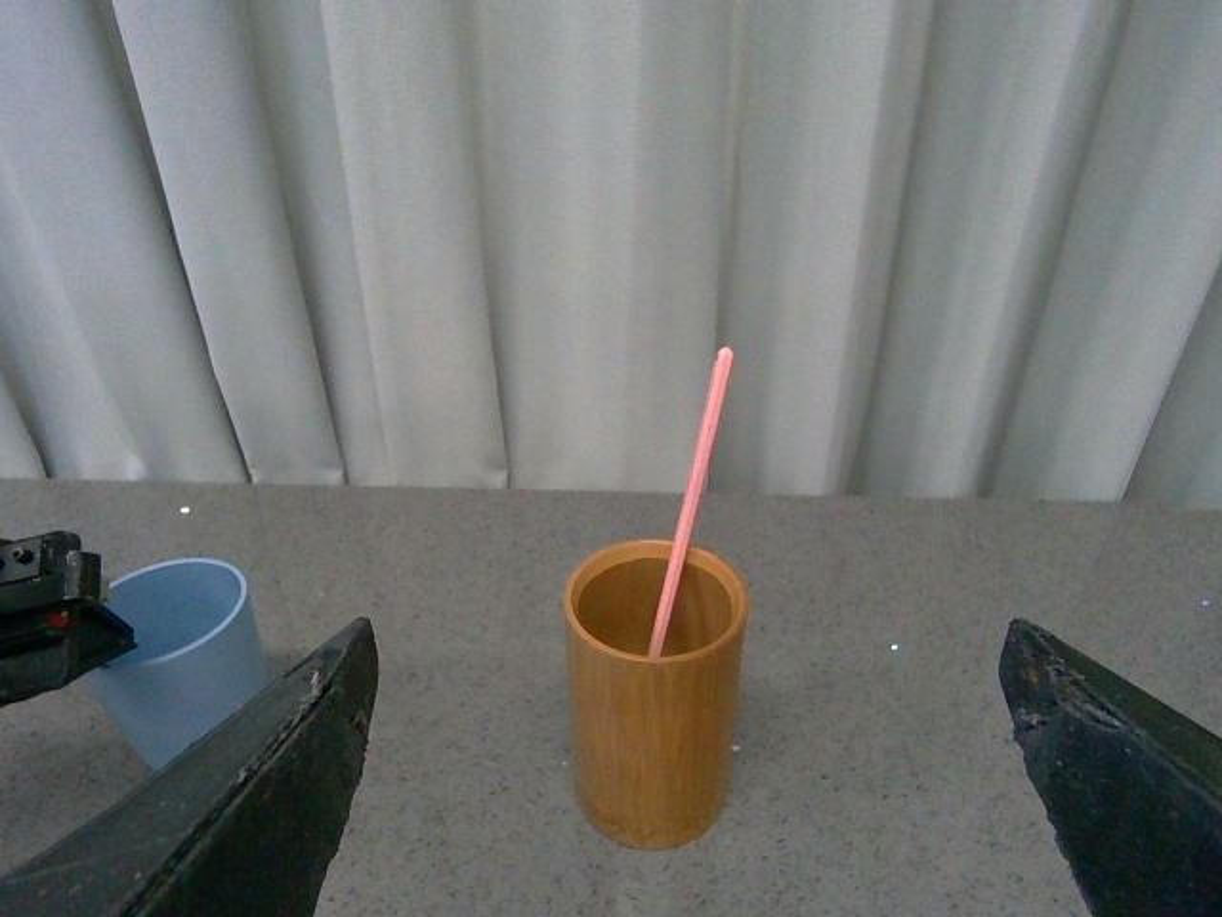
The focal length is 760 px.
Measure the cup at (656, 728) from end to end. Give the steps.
Physical size ≈ 14.7 cm
Edges: (656, 541), (656, 847)
Size in pixels = 847 - 541 = 306 px
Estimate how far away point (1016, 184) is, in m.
0.523
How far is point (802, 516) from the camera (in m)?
0.614
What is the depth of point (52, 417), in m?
0.661
